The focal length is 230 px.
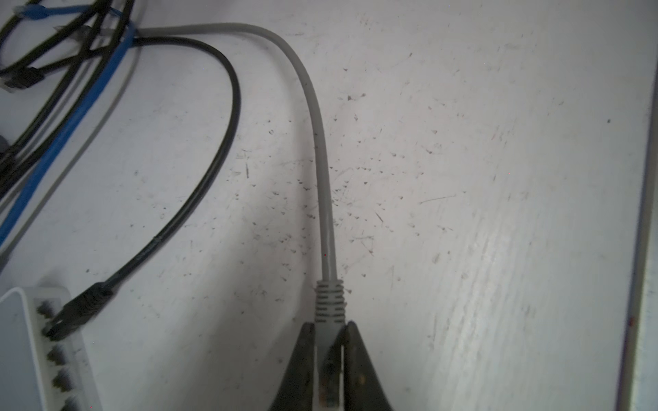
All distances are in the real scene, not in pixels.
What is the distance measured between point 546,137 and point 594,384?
0.111 m

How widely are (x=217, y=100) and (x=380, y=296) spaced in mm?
184

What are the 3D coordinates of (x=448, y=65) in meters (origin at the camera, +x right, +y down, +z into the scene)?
(0.082, -0.086, 0.157)

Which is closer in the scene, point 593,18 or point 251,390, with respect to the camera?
point 251,390

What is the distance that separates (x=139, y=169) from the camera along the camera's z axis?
0.595 feet

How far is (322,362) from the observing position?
0.085m

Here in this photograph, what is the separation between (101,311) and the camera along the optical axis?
0.148m

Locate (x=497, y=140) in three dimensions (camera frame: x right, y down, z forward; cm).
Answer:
(9.9, -3.3, 13.5)

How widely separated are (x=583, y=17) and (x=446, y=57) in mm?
86

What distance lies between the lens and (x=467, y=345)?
0.352 ft

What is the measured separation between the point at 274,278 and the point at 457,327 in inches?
3.82

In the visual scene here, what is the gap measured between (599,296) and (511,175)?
0.203 feet

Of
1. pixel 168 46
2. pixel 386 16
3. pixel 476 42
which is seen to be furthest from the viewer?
pixel 168 46

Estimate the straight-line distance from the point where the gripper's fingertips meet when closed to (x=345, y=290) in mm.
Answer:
33

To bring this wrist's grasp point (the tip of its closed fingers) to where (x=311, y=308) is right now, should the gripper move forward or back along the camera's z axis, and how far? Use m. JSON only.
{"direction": "forward", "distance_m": 0.031}

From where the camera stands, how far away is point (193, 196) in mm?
158

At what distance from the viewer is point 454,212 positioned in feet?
0.416

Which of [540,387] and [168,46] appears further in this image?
[168,46]

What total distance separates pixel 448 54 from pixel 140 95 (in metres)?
0.259

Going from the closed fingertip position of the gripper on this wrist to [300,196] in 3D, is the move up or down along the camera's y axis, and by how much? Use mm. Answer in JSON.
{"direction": "up", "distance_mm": 53}

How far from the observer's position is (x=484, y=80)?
0.149 meters

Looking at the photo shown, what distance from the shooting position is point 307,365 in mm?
71

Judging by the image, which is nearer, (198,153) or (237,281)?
(237,281)

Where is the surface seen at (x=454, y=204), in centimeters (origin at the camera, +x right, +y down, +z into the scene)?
(7.0, 0.2, 12.8)

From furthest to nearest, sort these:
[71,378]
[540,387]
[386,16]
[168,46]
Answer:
[168,46], [386,16], [71,378], [540,387]

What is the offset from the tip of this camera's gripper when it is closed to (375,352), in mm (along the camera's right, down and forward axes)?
(24, 19, 19)

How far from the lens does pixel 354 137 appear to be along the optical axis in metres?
0.153
